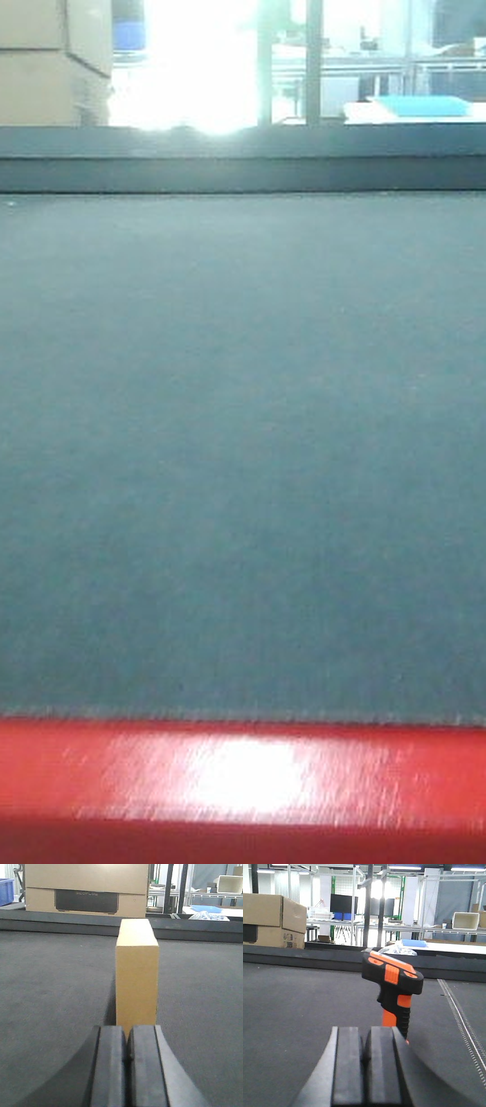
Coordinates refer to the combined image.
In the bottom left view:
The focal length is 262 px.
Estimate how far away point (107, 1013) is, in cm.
45.3
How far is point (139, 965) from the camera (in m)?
0.300
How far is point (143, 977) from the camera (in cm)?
30.7
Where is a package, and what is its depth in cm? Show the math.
Pixel: (137, 977)
Opposite edges: (115, 977), (158, 977)
Apparent size = 158 − 115 = 43 px
Physical size ≈ 5.0 cm
Distance from the camera = focal length × physical size / apparent size = 262 × 5.0 / 43 = 30.5 cm
